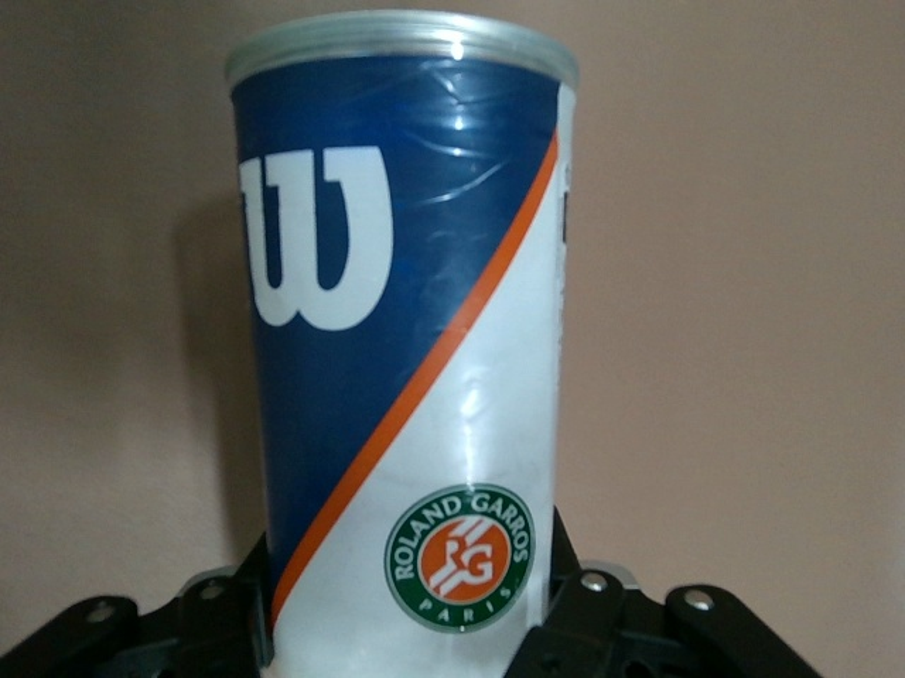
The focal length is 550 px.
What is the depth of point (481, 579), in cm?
10.1
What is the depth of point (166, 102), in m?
0.171
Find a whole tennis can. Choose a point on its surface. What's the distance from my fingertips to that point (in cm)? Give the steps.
Where the fingertips would meet: pixel (419, 540), depth ≈ 16.4 cm
Whole tennis can: pixel (406, 134), depth ≈ 8.5 cm
Forward = object depth - fingertip depth = 8.5 - 16.4 = -7.9 cm
Right of the fingertips ≈ 0.3 cm
Down from the fingertips ≈ -9.2 cm
Distance = √(forward² + right² + down²) = √((-7.9)² + 0.3² + (-9.2)²) = 12.1 cm
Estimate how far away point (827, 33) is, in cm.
27.9
